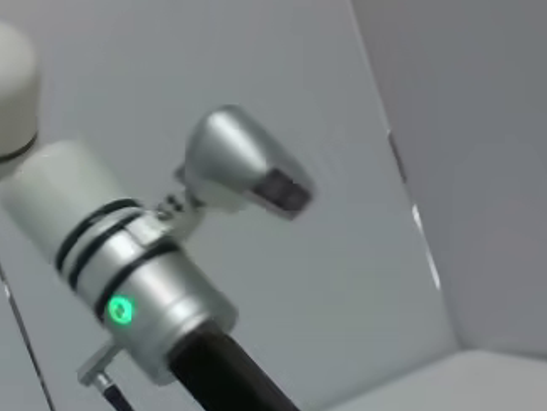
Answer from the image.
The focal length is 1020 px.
which one is more distant the surface at x=216, y=381 or the surface at x=515, y=373
Tell me briefly.
Answer: It's the surface at x=515, y=373.
which one is more distant the surface at x=334, y=410 or the surface at x=532, y=71
Tell me briefly.
Answer: It's the surface at x=334, y=410.
how far is the surface at x=487, y=213 from the surface at x=532, y=71 in real life
Tell me briefly.
Answer: Around 0.156 metres, point to point.
In three-dimensional space, how far apart are the surface at x=211, y=91 and the surface at x=334, y=410? Tell me briefly.
Answer: Estimated: 0.329 metres.
How far does the surface at x=211, y=91 lie from the point of view of this shot? Tell me briefly.
Answer: Approximately 0.950 metres.
distance from the surface at x=216, y=381 to the surface at x=293, y=292? Tell me briefly.
Answer: It's about 0.446 metres.
I want to know how far the surface at x=293, y=292 is from the camera. Tell me briefly.
Answer: It's 0.985 metres away.
How far back from the lens is the surface at x=487, y=213? Tell me briefly.
Answer: About 0.932 metres from the camera.
